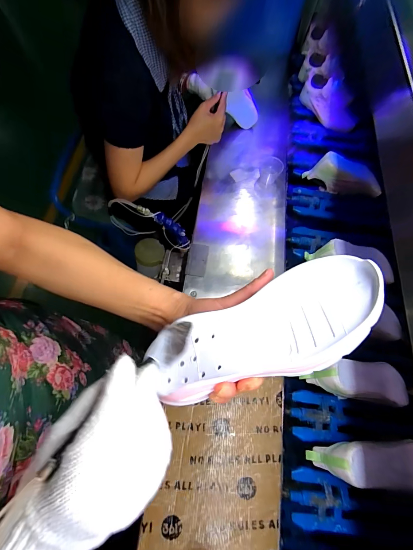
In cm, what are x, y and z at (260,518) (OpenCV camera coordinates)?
(9.2, 41.5, 47.3)

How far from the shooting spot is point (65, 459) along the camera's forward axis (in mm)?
173

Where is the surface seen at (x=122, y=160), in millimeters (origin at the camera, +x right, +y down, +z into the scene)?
(-186, -256, 619)

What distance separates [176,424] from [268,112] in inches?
42.60

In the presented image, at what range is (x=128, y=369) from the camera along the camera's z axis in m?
0.23

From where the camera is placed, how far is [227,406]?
54.3 cm

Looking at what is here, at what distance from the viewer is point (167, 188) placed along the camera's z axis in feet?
2.79

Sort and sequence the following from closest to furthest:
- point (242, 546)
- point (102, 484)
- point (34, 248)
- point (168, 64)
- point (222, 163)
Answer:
point (102, 484), point (34, 248), point (242, 546), point (168, 64), point (222, 163)

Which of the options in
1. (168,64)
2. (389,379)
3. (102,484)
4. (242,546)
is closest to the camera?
(102,484)

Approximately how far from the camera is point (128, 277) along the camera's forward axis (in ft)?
1.06

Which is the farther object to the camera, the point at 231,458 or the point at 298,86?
the point at 298,86

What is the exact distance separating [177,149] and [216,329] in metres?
0.52

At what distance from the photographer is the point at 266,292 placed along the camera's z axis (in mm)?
266

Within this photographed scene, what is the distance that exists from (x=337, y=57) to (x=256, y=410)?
100.1 centimetres

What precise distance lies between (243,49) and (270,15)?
197mm

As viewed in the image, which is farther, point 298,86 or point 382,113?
point 298,86

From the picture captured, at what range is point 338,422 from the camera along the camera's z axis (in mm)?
561

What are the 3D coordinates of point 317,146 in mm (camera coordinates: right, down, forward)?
(335, -389, 840)

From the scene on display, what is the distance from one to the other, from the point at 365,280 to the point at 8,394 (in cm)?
30.1

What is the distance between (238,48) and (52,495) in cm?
89.5

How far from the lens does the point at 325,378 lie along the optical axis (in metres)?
0.52

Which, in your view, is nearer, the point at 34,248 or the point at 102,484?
the point at 102,484

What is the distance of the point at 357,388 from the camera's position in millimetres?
512
